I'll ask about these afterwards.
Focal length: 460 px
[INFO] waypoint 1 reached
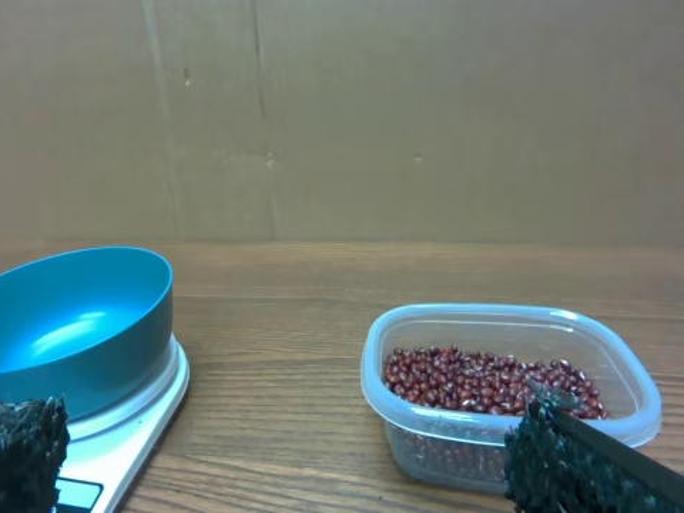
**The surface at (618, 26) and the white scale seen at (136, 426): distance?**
Looks like 0.594 m.

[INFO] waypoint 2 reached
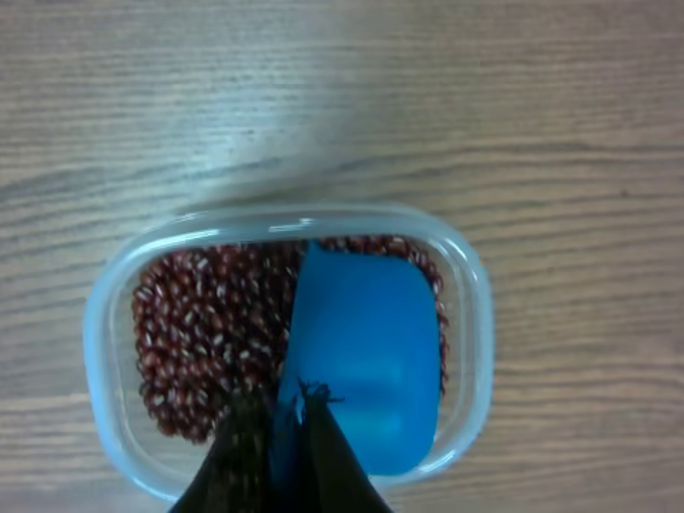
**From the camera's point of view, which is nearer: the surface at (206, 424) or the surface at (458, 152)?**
That would be the surface at (206, 424).

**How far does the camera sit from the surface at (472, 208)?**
Roughly 0.258 m.

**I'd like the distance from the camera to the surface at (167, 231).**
Maybe 0.164 m.

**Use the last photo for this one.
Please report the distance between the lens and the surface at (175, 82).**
Its depth is about 0.219 m.

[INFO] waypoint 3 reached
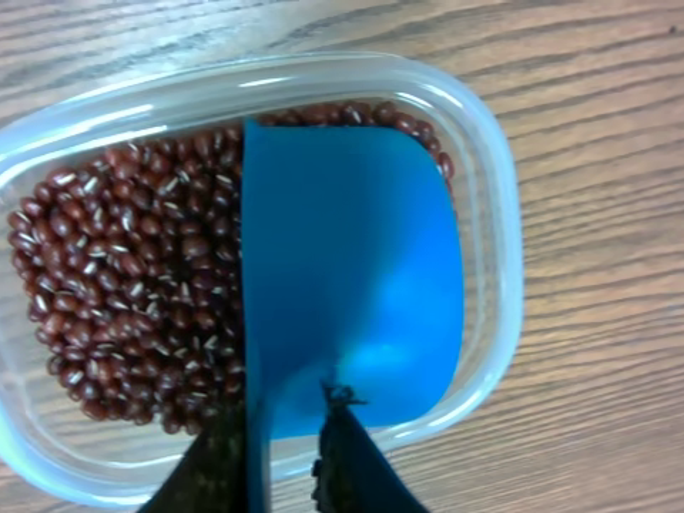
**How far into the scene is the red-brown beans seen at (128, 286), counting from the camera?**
The camera is 0.130 m from the red-brown beans seen at (128, 286).

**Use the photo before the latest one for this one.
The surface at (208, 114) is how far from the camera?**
I'd estimate 0.225 m.

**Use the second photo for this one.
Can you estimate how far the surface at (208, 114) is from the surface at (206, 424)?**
Around 0.147 m.

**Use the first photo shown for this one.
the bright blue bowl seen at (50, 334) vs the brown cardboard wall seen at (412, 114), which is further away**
That's the brown cardboard wall.

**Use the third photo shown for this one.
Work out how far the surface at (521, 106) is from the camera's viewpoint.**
Somewhere near 0.202 m.

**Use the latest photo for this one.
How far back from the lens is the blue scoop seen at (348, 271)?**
The depth is 0.100 m.

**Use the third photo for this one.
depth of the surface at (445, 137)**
About 0.130 m.

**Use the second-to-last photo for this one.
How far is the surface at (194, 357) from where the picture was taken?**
The depth is 0.188 m.

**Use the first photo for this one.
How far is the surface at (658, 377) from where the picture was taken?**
0.381 m or so.

